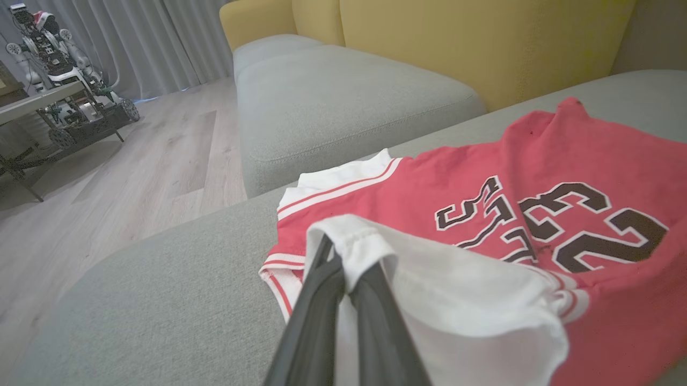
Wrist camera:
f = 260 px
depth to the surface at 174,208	1.054m
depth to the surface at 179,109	2.275m
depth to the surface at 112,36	2.549m
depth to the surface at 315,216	0.265m
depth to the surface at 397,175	0.291m
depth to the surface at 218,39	2.900m
